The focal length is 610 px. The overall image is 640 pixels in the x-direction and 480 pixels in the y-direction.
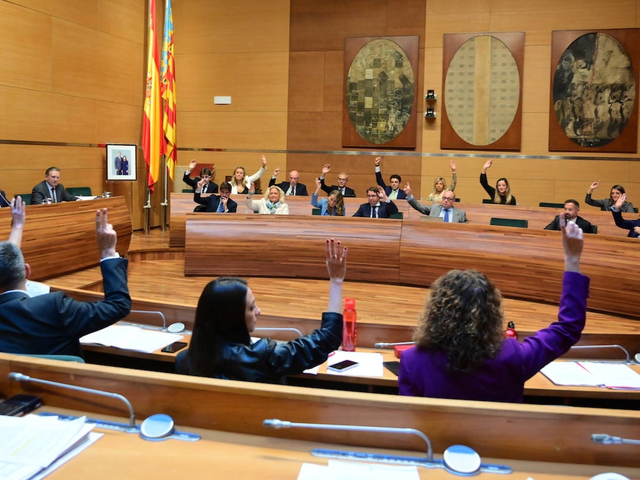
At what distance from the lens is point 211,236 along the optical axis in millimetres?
6194

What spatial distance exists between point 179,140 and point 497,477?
35.2 feet

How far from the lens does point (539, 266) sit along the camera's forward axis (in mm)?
5355

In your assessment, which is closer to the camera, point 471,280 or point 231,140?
point 471,280

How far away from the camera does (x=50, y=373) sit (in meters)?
1.83

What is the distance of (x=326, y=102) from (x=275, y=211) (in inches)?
164

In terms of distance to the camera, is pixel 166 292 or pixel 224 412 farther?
pixel 166 292

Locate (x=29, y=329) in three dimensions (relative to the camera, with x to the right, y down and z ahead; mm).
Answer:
(-1063, 327, 2230)

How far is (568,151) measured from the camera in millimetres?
9709

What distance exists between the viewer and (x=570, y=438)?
1.53 metres

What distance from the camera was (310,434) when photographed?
1605mm

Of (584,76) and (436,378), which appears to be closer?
(436,378)

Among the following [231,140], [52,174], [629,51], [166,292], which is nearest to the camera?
[166,292]

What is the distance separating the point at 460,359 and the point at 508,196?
7184 millimetres

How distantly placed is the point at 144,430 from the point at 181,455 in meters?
0.16

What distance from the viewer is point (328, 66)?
35.0ft

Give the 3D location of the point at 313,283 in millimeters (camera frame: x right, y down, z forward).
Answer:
(-65, 428, 6009)

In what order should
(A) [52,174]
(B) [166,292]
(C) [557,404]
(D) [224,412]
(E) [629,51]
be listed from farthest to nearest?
(E) [629,51], (A) [52,174], (B) [166,292], (C) [557,404], (D) [224,412]

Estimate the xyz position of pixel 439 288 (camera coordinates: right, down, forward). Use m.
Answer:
(0.37, 0.15, 1.90)

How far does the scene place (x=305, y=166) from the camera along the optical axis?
1093cm

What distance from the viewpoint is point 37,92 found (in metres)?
8.60

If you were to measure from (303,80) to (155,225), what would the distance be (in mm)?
3776

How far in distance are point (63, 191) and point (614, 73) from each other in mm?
8266
